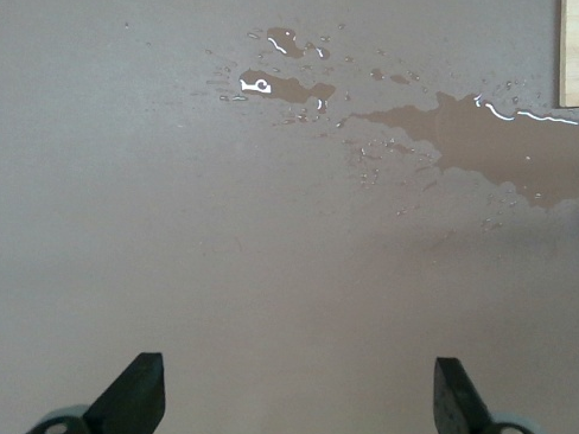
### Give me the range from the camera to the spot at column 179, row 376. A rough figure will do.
The spot at column 179, row 376 has a depth from the camera of 27 in.

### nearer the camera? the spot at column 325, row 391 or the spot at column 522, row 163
Weighing the spot at column 325, row 391 against the spot at column 522, row 163 for camera distance, the nearer is the spot at column 522, row 163.

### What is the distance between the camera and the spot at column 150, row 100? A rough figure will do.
The spot at column 150, row 100 is at a depth of 24 in.

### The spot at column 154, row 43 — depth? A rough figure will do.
The camera is separated from the spot at column 154, row 43 by 23 in.

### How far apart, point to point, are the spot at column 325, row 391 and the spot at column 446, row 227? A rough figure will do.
As the crow flies, the spot at column 325, row 391 to the spot at column 446, row 227 is 12 in.

